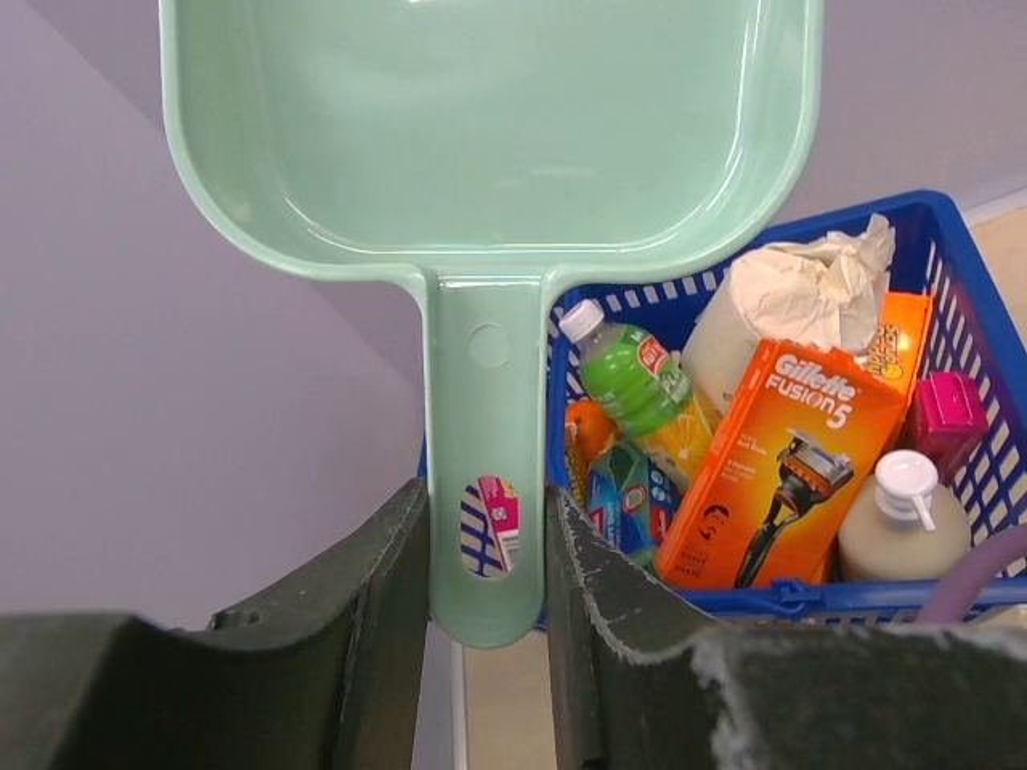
(1) How much jaw opening does the handle at (483, 321) require?
Solution: About 0.025 meters
(2) How far from the handle at (483, 321) is the teal plastic dustpan at (487, 156)?
Solution: About 0.045 meters
(3) Which lies at the greater depth: the handle at (483, 321) or the blue basket at (971, 337)?
Solution: The blue basket
(4) At what distance from the camera does the teal plastic dustpan at (487, 156) appear?
Solution: About 0.151 meters
(5) What does the handle at (483, 321) measure lengthwise?
Solution: About 0.083 meters
